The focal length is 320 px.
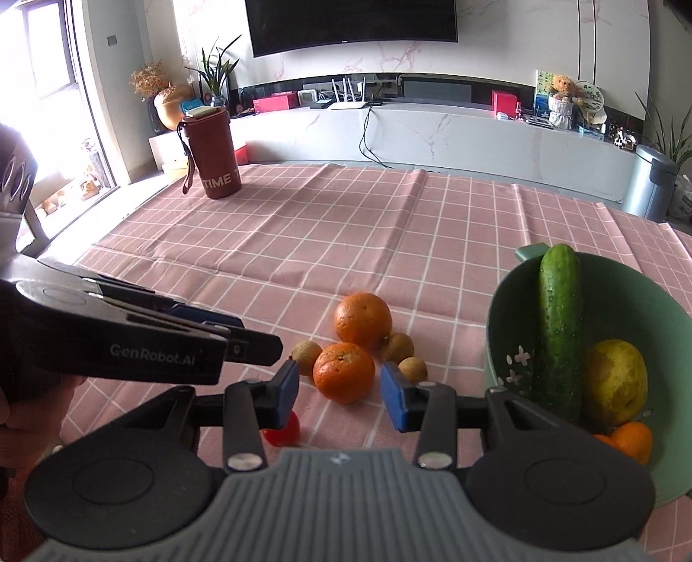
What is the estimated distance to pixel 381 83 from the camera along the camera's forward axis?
1576mm

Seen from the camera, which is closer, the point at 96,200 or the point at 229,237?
the point at 229,237

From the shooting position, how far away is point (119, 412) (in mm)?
224

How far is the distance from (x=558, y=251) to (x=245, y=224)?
392 millimetres

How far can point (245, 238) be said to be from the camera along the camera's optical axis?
16.19 inches

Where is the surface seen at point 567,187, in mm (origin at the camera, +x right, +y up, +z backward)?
(1193, 543, -1335)

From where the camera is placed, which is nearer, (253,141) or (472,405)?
(472,405)

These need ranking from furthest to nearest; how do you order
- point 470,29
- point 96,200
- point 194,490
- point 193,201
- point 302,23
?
point 96,200
point 302,23
point 470,29
point 193,201
point 194,490

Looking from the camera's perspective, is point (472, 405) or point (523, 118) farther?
point (523, 118)

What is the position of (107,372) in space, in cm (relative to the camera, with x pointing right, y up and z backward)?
(-7.0, -2.4, -7.7)

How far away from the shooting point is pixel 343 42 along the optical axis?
4.512ft

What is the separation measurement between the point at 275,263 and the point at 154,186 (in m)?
2.17

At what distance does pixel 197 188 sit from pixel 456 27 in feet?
4.92

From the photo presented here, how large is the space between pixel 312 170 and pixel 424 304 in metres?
0.39

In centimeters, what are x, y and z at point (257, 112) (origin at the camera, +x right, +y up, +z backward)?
(-54.0, 115.7, -182.0)

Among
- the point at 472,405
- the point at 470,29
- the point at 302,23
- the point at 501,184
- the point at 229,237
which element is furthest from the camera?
the point at 302,23

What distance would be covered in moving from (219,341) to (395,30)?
70.93 inches

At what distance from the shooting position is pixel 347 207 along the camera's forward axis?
44.6 cm

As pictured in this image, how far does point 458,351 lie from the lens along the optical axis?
24.6 centimetres

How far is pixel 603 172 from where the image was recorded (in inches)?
46.73

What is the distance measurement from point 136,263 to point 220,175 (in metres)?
0.21

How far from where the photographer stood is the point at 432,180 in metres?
0.49

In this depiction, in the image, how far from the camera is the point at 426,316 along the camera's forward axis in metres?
0.28
